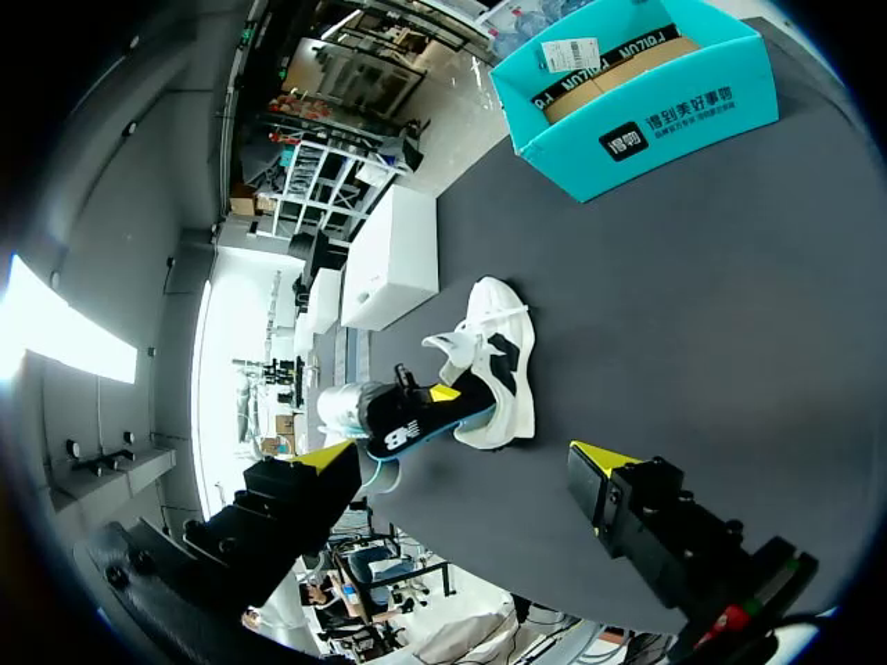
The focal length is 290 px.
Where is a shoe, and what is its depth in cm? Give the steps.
Location: (491, 345)
Opposite edges: (442, 380), (531, 349)
Size in the image = √((531 − 442)² + (380 − 349)²) = 94 px
Actual size ≈ 14.9 cm
Depth = focal length × actual size / size in the image = 290 × 14.9 / 94 = 46.0 cm
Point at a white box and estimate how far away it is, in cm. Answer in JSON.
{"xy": [392, 255], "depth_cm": 63.3}
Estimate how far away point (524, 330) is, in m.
0.457
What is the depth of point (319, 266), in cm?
330.5
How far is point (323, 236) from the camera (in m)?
3.359
